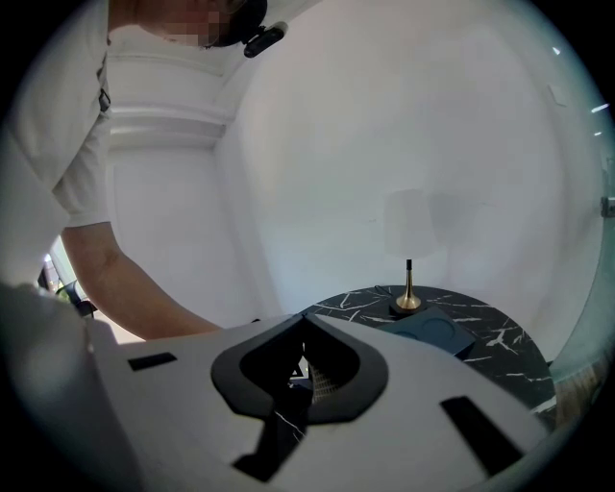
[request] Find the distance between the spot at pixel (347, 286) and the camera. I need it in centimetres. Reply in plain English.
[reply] About 71.4 cm.
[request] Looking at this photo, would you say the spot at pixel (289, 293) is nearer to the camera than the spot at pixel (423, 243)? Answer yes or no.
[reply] No.
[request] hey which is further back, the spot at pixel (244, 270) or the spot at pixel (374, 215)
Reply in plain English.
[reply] The farther one is the spot at pixel (244, 270).
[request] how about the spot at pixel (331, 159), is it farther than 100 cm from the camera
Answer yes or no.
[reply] No.
